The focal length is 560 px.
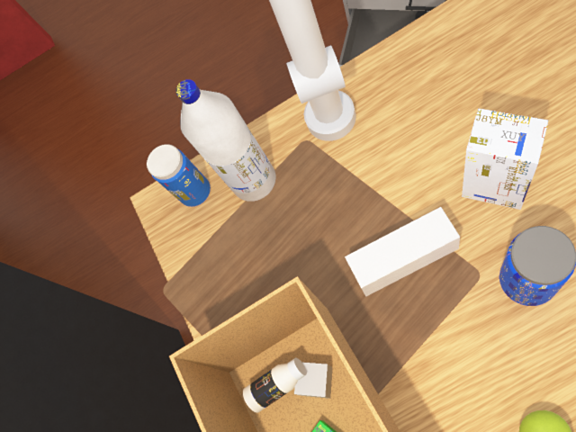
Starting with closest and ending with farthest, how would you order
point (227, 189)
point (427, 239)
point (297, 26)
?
point (297, 26)
point (427, 239)
point (227, 189)

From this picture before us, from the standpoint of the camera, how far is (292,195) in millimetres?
1026

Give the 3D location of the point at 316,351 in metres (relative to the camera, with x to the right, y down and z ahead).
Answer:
(0.046, 0.220, 0.915)

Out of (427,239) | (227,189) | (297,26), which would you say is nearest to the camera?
(297,26)

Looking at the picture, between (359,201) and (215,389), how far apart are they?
1.312 feet

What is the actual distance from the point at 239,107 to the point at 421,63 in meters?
1.137

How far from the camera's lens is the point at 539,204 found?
35.95 inches

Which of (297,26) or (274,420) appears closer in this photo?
(297,26)

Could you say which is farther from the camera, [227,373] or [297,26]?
[227,373]

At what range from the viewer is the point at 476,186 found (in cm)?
89.1

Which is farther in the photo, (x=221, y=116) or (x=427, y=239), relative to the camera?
(x=427, y=239)

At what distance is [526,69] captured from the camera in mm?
1001

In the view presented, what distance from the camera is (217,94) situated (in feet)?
2.721

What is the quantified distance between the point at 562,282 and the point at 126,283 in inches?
60.44

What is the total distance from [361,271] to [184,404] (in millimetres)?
886

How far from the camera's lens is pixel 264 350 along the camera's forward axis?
93.4 centimetres

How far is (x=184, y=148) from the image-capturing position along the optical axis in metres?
2.099

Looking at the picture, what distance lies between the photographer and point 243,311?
2.427 feet

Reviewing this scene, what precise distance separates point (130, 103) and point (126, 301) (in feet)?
2.623

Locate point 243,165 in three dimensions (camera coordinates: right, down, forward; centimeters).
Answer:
(-7.3, -8.3, 91.8)

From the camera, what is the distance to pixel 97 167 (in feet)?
7.110

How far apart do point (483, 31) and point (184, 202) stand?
64.1 cm

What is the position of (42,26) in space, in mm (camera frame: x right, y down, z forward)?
(-1097, -847, 2515)
